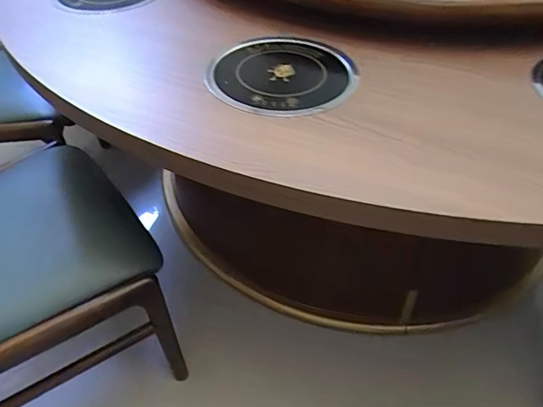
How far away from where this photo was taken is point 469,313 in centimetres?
115.9

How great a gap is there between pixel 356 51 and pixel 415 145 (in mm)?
271

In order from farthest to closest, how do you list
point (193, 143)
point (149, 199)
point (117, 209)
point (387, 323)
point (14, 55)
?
1. point (149, 199)
2. point (387, 323)
3. point (117, 209)
4. point (14, 55)
5. point (193, 143)

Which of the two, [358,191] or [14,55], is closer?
[358,191]

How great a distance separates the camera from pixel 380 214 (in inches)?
18.67

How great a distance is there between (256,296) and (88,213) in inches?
20.13

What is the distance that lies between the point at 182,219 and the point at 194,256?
127 millimetres

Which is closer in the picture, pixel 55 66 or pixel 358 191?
pixel 358 191

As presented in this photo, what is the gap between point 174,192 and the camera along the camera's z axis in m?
1.34

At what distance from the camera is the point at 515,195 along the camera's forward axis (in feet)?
1.60

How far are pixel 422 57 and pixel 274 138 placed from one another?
341 millimetres

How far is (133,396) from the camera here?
36.68 inches

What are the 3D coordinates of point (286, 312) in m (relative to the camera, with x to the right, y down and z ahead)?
(0.037, 0.290, 1.170)

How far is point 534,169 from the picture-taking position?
528 mm

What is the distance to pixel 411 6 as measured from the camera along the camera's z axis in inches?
27.75

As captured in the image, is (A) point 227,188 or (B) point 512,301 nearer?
(A) point 227,188

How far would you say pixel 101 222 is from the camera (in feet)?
2.70

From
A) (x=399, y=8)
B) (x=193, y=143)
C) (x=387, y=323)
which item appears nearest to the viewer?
(x=193, y=143)

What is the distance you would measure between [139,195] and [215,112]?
86.5 cm

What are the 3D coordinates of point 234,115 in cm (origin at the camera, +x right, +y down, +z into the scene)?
(-4.9, -11.4, 56.5)

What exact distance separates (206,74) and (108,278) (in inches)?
16.01

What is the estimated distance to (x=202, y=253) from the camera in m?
1.25

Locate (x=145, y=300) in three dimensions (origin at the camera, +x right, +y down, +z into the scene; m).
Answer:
(-0.221, 0.169, 0.749)
